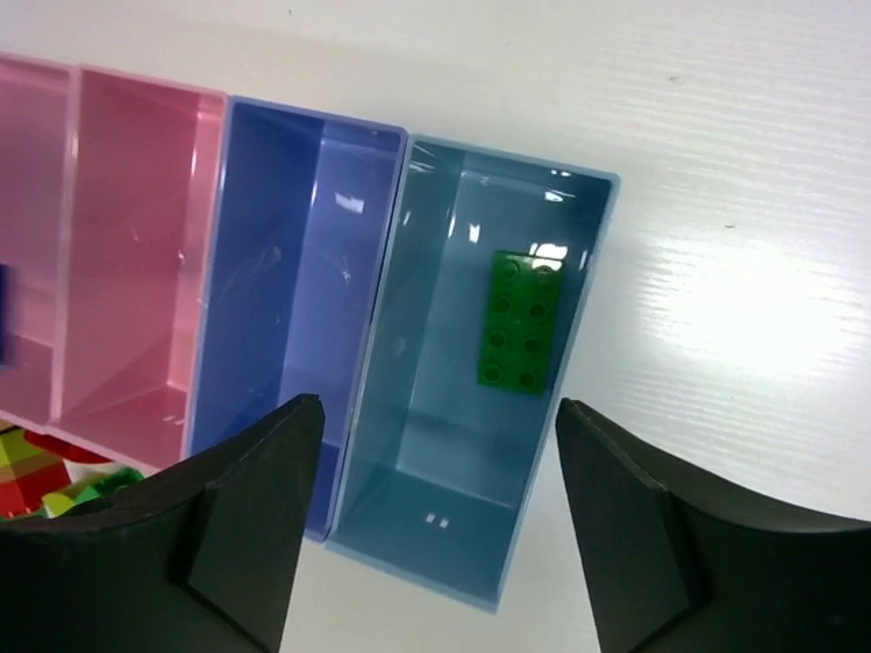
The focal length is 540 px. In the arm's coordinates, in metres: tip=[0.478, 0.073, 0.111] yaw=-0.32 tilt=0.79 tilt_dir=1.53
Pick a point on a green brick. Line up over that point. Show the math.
Green brick: at (524, 282)
Where the gripper would land: (498, 357)
Offset right in the image: about 0.011 m
Offset up in the image: about 0.035 m
Image right, in the arm's axes = (cos(yaw), sin(yaw)) = (cos(-0.32), sin(-0.32)) = (0.949, -0.315)
Image up, in the arm's axes = (-sin(yaw), cos(yaw)) = (0.315, 0.949)
Move = offset right * image right + offset up * image up = 0.011 * (0.949, -0.315) + 0.035 * (0.315, 0.949) = (0.021, 0.030) m
Goal = tip + move = (0.478, 0.073) + (0.021, 0.030) = (0.499, 0.103) m
Distance to move = sqrt(0.021^2 + 0.030^2) = 0.037 m
Lined up before the move (within 0.02 m)? 0.037 >= 0.02, so no
